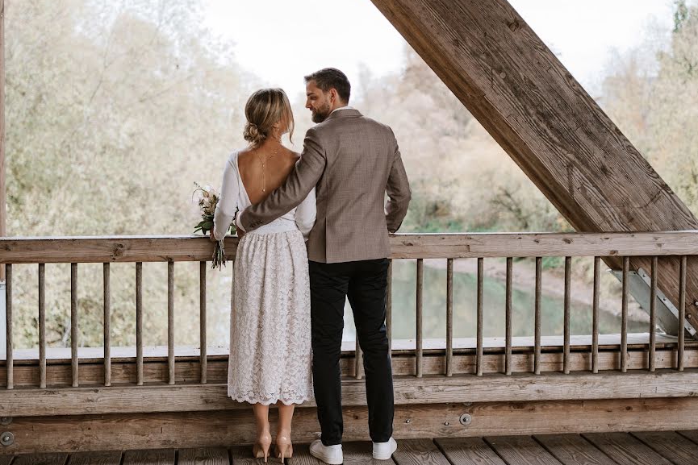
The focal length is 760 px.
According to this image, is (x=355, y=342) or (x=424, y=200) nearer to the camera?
(x=355, y=342)

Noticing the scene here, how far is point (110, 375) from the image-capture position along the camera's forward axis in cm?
320

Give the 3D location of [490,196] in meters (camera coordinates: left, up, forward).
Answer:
(-3.52, 0.90, 18.89)

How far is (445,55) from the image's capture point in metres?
3.24

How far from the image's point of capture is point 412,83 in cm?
1985

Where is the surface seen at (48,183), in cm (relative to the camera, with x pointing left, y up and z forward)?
(440, 72, 1106)

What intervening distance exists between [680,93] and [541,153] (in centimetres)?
1268

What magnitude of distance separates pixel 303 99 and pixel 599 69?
22.5 ft

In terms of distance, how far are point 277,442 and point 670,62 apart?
14072mm

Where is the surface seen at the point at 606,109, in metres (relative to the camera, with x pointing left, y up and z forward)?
(-5.44, 2.61, 16.05)

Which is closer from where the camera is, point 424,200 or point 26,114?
point 26,114

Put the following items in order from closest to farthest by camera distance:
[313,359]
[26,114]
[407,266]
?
[313,359], [26,114], [407,266]

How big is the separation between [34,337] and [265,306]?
28.5ft

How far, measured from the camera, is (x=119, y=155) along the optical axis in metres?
11.4

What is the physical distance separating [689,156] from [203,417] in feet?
43.0

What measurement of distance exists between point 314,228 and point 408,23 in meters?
1.01

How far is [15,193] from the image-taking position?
35.3 feet

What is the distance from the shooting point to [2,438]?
317 centimetres

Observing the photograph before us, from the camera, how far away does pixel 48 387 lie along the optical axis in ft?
10.4

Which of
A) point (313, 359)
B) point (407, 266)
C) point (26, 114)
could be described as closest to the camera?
point (313, 359)

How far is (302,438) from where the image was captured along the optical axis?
335 cm

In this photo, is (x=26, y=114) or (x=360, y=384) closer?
(x=360, y=384)

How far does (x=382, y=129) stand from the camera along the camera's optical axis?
9.86 feet
